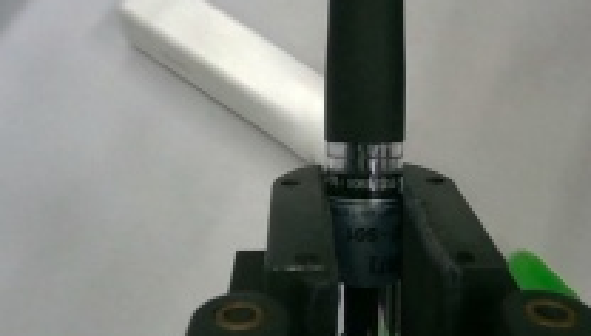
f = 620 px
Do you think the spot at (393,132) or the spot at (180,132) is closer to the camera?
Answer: the spot at (393,132)
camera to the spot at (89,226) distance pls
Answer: 7.1in
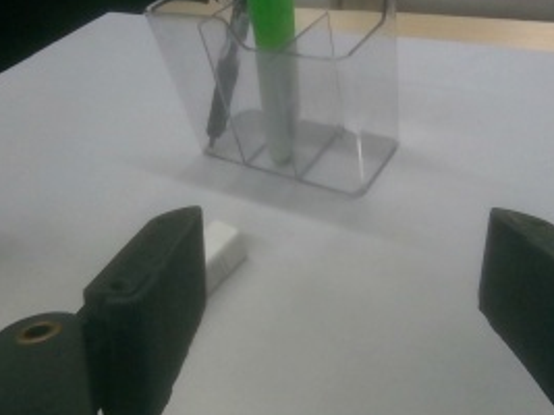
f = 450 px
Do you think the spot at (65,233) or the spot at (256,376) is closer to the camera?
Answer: the spot at (256,376)
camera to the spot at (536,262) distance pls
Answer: 3.0in
